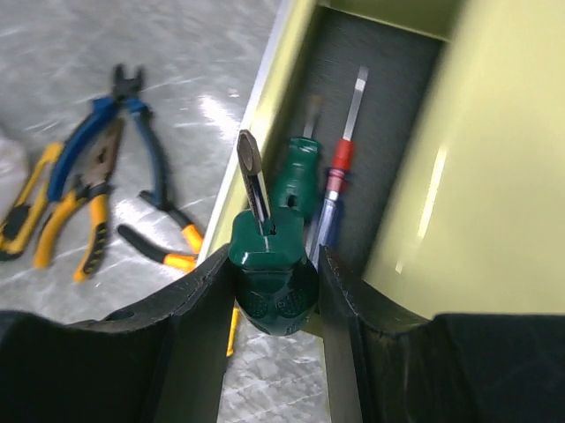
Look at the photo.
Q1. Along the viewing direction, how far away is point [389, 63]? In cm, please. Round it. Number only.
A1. 26

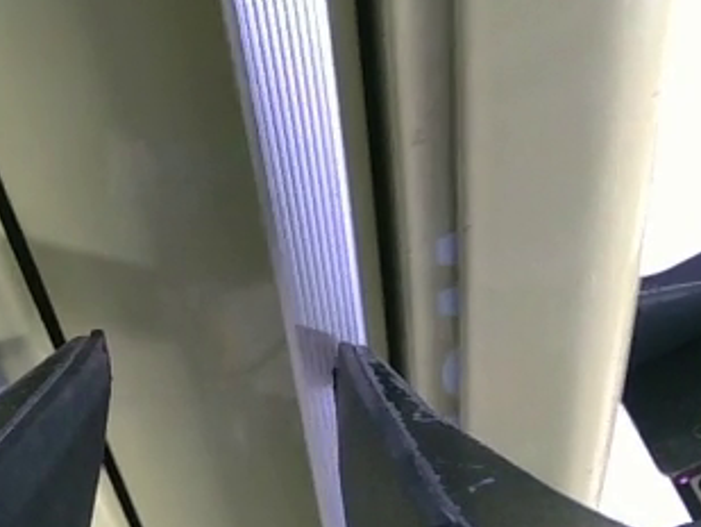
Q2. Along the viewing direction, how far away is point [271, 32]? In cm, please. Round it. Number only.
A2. 11

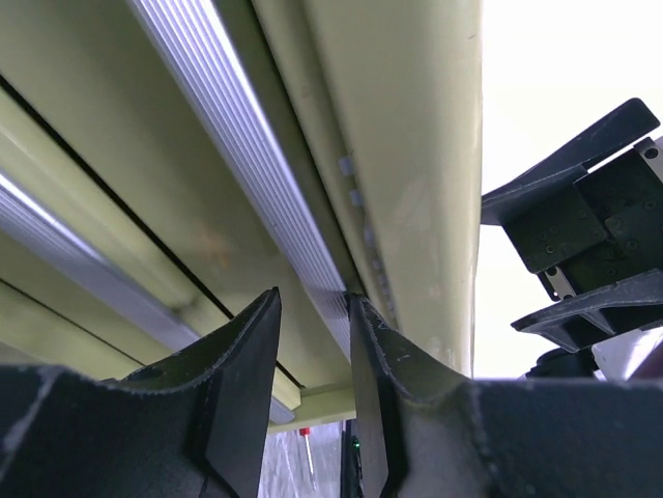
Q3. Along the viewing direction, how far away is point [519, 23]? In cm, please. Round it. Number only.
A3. 68

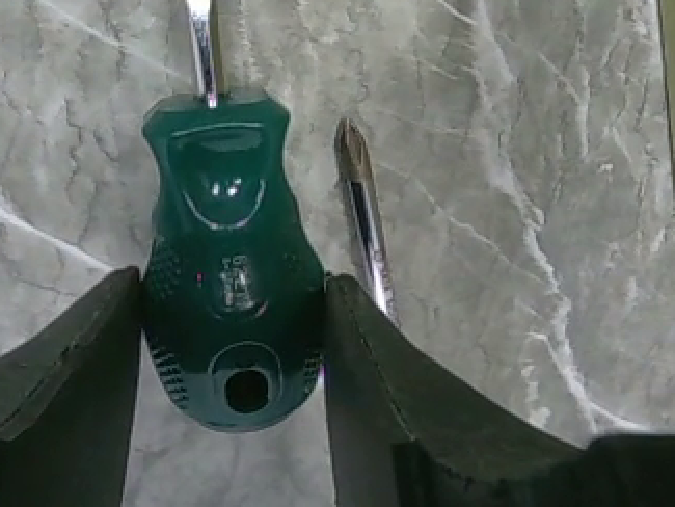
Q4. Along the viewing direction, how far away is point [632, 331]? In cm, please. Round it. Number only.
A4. 20

